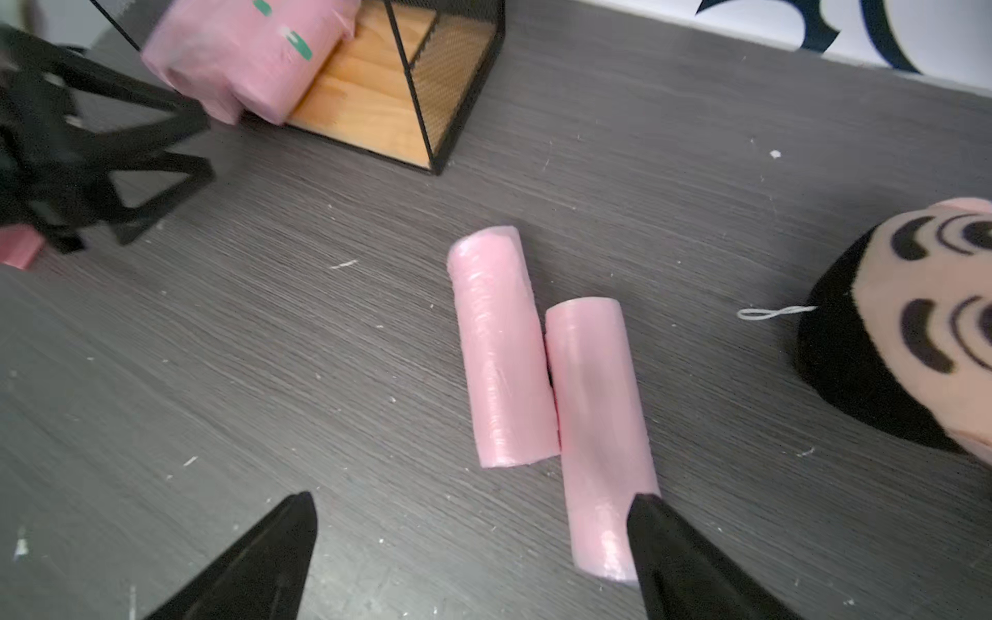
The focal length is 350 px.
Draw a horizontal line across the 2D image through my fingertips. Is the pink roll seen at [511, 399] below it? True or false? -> false
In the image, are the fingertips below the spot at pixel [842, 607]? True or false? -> false
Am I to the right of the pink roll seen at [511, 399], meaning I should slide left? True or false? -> false
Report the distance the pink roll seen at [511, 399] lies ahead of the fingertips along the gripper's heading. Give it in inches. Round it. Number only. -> 4
